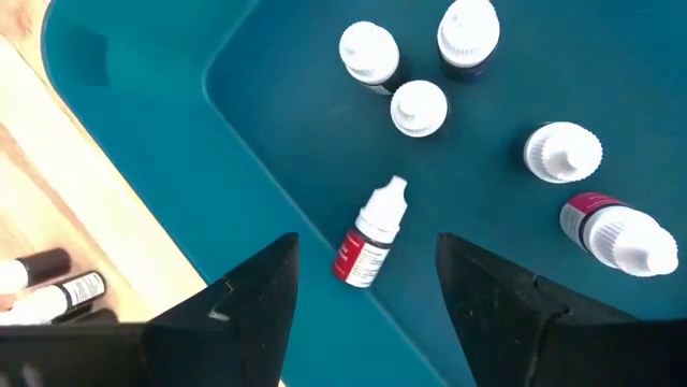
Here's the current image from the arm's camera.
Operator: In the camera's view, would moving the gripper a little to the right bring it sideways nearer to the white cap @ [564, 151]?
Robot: yes
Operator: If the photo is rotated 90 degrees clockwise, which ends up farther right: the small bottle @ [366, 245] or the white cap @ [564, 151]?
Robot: the white cap
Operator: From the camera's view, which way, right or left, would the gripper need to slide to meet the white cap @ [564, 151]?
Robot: right
